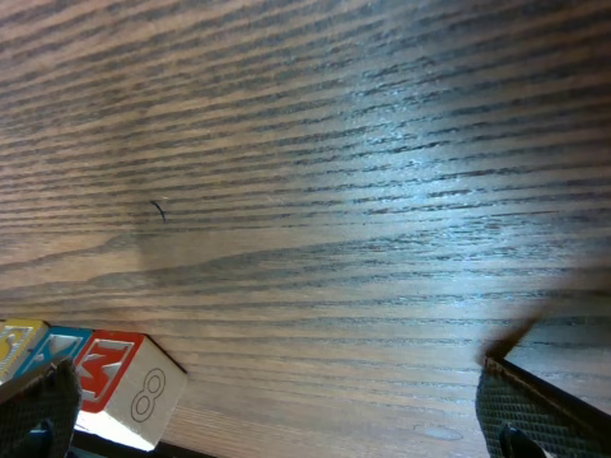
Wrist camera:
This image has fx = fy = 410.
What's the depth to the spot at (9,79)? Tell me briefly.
It's 7.5 cm away.
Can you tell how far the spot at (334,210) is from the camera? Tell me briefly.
Depth: 7.7 cm.
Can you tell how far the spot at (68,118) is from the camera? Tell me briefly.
7.8 cm or so.
